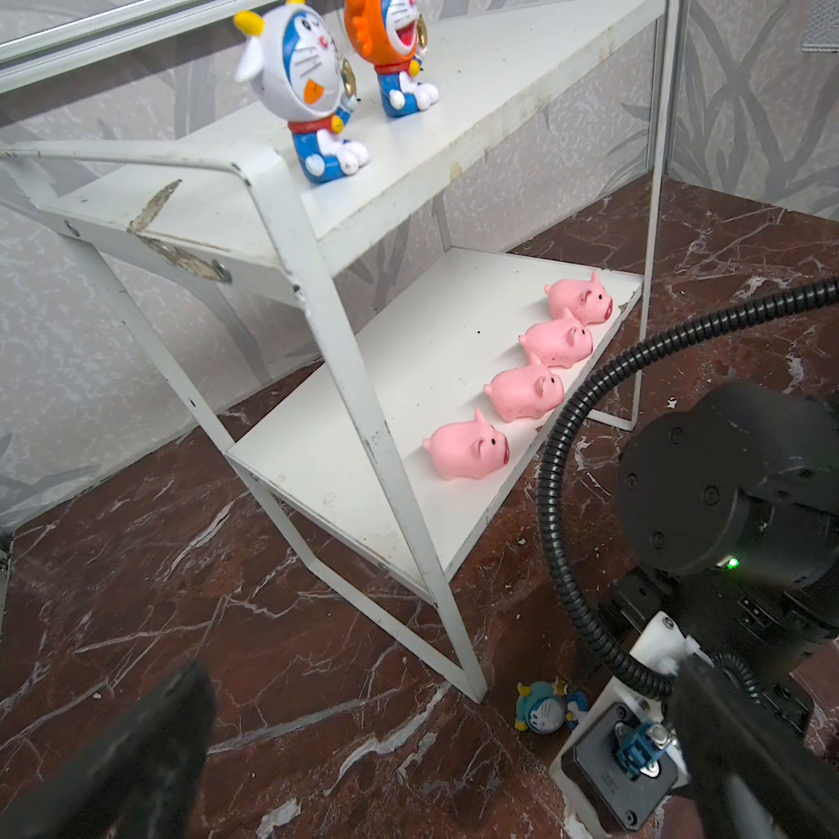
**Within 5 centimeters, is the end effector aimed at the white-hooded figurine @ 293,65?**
no

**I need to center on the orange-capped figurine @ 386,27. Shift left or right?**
left

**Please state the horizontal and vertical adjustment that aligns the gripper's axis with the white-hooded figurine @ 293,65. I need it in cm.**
left: 4.1 and up: 11.2

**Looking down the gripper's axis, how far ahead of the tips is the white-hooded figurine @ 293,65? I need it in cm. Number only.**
10.3

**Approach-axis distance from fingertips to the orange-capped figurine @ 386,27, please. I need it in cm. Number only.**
15.2

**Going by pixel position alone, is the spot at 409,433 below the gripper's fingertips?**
no

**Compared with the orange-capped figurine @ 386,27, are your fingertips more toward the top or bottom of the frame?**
bottom

